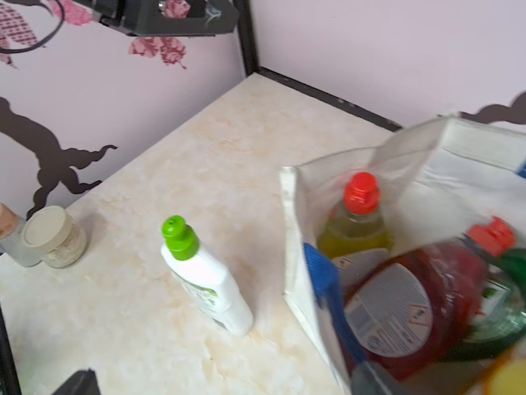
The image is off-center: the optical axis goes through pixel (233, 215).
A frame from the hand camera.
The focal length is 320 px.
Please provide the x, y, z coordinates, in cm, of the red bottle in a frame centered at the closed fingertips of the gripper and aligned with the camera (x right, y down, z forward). (17.6, 4.0, 20.5)
